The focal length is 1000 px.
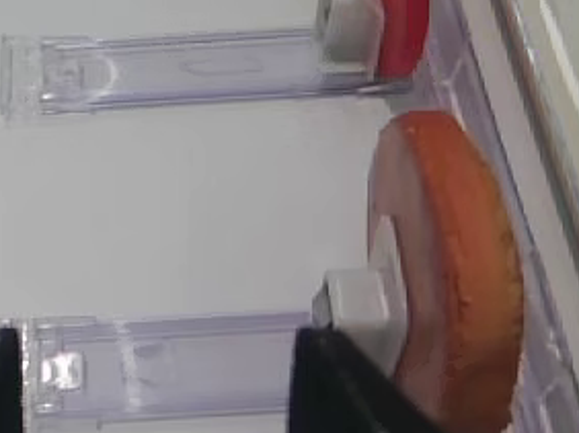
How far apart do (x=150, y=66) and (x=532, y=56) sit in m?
0.14

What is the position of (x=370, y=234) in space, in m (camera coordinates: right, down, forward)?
(0.025, 0.006, 0.330)

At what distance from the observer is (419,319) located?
0.28m

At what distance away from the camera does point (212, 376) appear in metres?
0.33

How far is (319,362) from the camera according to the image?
0.11 metres

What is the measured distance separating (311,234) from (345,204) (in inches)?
0.74

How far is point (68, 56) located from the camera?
39.6 centimetres

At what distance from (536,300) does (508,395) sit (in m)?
0.10

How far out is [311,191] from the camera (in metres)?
0.37

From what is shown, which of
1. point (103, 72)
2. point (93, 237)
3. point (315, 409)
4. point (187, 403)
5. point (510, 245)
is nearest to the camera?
point (315, 409)

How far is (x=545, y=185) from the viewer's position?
14.85 inches

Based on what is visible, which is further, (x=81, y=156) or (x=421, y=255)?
(x=81, y=156)

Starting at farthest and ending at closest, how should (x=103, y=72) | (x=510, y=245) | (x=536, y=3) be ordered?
(x=536, y=3)
(x=103, y=72)
(x=510, y=245)

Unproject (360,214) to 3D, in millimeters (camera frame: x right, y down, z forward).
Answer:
(25, -1, 368)

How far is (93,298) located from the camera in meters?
0.34

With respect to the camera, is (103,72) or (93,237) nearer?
(93,237)

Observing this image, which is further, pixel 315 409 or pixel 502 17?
pixel 502 17

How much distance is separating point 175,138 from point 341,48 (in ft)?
0.23

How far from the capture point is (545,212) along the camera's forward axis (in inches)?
14.64

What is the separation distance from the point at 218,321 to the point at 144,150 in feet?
0.25

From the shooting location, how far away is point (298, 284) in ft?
1.15

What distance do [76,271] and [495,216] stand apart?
152 millimetres

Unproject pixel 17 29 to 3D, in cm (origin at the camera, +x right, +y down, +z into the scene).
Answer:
(-11.2, -7.7, 40.2)
